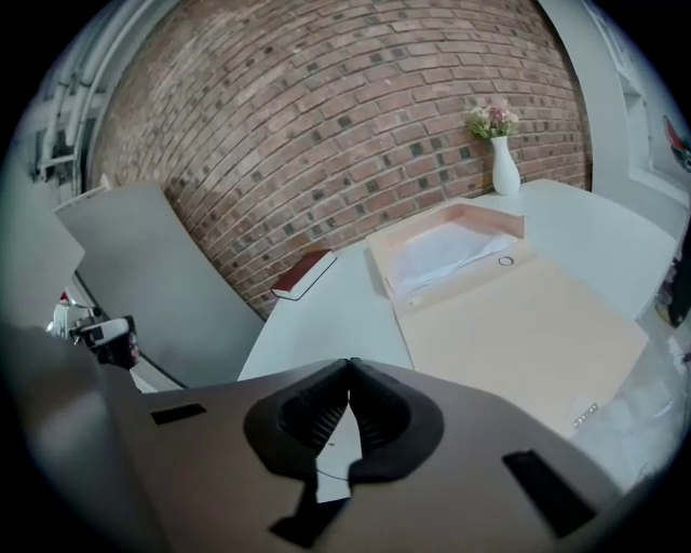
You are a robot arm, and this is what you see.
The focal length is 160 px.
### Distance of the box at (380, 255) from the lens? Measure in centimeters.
Roughly 37.5 centimeters

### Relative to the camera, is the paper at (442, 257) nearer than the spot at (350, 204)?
Yep

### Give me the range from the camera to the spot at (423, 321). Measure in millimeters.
Roughly 252 millimeters

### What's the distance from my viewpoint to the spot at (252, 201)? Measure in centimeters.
Roughly 58.7 centimeters

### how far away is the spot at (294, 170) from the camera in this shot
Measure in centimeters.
Roughly 52.3 centimeters

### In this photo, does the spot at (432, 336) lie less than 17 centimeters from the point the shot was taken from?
Nope

